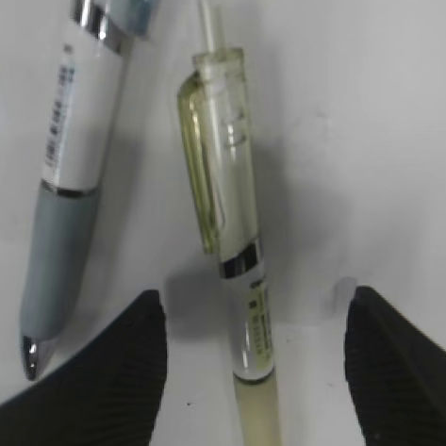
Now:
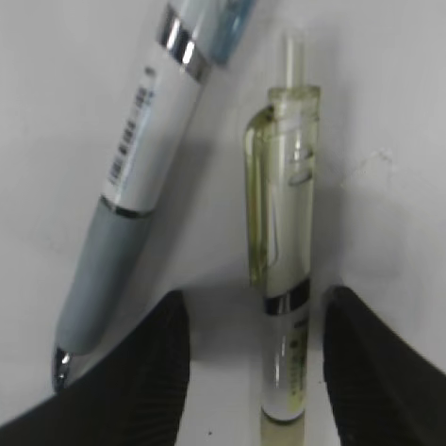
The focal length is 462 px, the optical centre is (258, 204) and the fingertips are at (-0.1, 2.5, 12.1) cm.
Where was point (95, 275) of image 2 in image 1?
[49, 259]
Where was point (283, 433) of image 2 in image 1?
[255, 392]
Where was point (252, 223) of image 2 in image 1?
[197, 193]
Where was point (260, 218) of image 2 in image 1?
[204, 186]
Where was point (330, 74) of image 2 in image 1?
[252, 36]
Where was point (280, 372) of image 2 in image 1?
[247, 337]
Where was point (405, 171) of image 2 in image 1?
[339, 124]
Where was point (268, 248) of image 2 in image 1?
[215, 214]
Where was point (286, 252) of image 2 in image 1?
[232, 214]
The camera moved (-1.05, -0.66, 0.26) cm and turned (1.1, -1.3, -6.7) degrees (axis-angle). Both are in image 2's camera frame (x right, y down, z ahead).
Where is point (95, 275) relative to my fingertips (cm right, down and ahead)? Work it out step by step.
Same point in image 1: (49, 259)
Lens distortion: small
With the camera's turn undone = (49, 259) rotated by (-1.1, 1.3, 6.7) degrees = (56, 243)
Disparity in x = 56 - 95 = -39 px
Pixels from centre = 56 - 258 = -202 px
Depth = (focal length * move right - pixels from centre * move ahead) / disparity = (462 * (-1.05) - (-202) * 0.26) / (-39) = (-485.1 - (-52.52)) / (-39) = -432.58 / (-39) = 11.1 cm
Right of the camera = (x - centre x) * depth / focal length = (95 - 258) * 11.1 / 462 = -3.9 cm
Down from the camera = (y - centre y) * depth / focal length = (275 - 204) * 11.1 / 462 = 1.7 cm
Offset = (right, down, depth) - fingertips = (-3.9, 1.7, 11.1) - (-0.1, 2.5, 12.1) = (-3.8, -0.8, -1.0) cm
Between the fingers? maybe
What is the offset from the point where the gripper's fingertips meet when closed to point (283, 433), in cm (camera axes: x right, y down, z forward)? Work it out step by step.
Same point in image 1: (255, 392)
Lens distortion: small
With the camera's turn undone = (255, 392) rotated by (-1.1, 1.3, 6.7) degrees = (243, 401)
Disparity in x = 243 - 283 = -40 px
Pixels from centre = 243 - 258 = -15 px
Depth = (focal length * move right - pixels from centre * move ahead) / disparity = (462 * (-1.05) - (-15) * 0.26) / (-40) = (-485.1 - (-3.9)) / (-40) = -481.2 / (-40) = 12.0 cm
Right of the camera = (x - centre x) * depth / focal length = (283 - 258) * 12.0 / 462 = 0.6 cm
Down from the camera = (y - centre y) * depth / focal length = (433 - 204) * 12.0 / 462 = 5.9 cm
Offset = (right, down, depth) - fingertips = (0.6, 5.9, 12.0) - (-0.1, 2.5, 12.1) = (0.7, 3.4, -0.1) cm
Between the fingers? no
